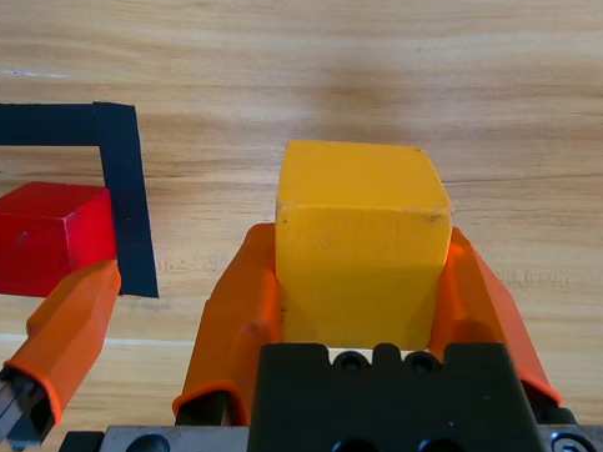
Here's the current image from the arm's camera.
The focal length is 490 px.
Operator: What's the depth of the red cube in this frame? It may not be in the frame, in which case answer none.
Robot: 21.1 cm
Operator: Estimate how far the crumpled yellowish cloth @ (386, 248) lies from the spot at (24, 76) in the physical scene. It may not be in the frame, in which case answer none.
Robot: none
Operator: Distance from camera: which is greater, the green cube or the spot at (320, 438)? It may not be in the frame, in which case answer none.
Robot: none
